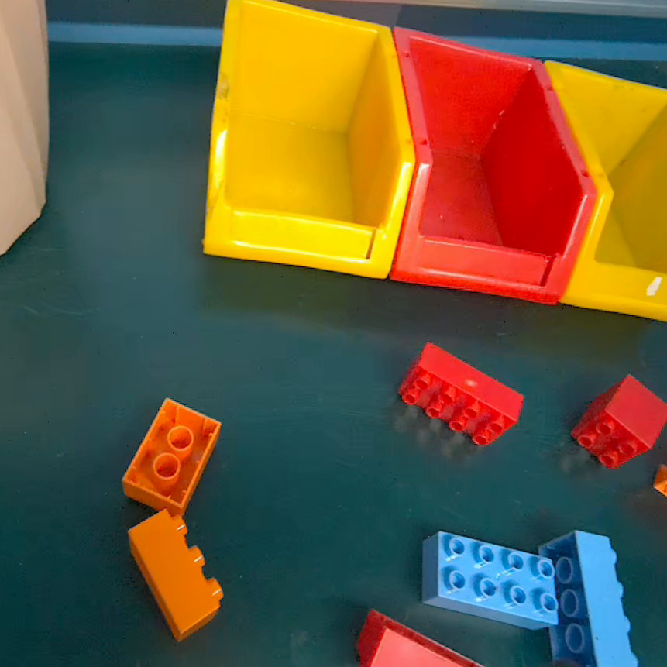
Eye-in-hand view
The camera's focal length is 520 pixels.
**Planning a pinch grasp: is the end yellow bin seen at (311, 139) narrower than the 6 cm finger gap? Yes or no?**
No

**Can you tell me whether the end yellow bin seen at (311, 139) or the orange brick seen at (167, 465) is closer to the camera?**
orange brick

